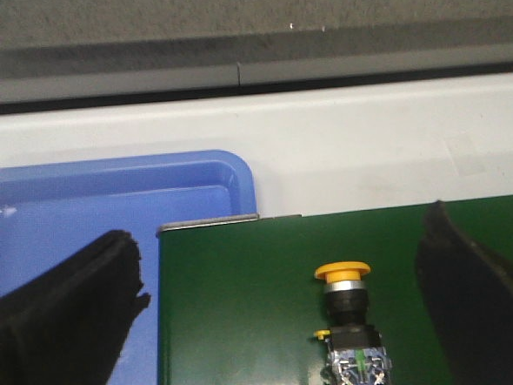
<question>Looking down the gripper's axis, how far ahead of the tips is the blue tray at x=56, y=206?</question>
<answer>26.0 cm</answer>
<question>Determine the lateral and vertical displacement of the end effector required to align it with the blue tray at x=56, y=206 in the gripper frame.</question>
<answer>Left 19.9 cm / down 10.8 cm</answer>
